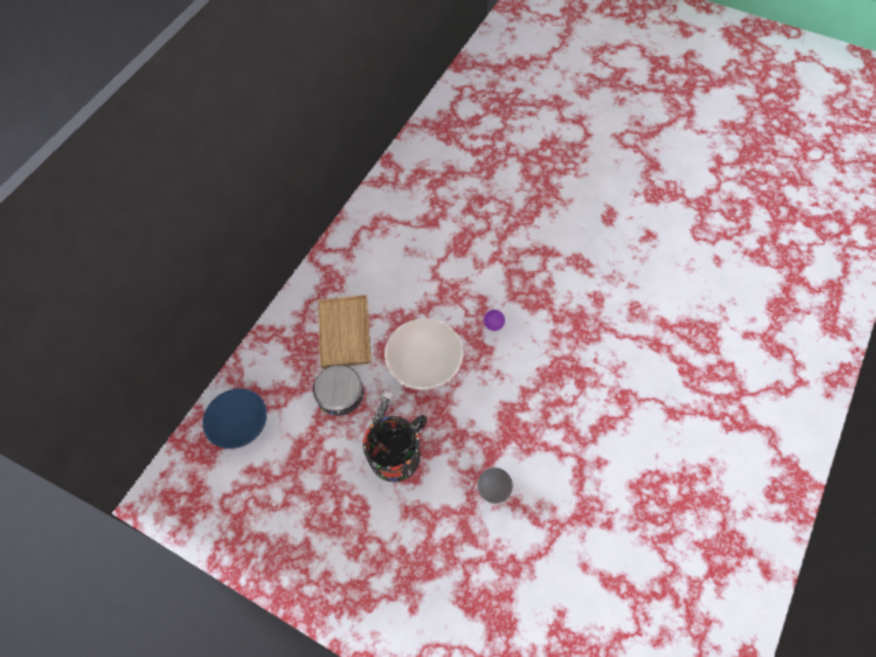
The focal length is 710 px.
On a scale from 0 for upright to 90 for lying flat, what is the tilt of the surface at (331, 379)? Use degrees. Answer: 90
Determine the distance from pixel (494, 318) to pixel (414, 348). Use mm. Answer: 155
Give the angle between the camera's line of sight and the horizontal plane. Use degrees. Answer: 61
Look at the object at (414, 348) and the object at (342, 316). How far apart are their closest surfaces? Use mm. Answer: 39
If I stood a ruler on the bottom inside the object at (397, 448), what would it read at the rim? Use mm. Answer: 70
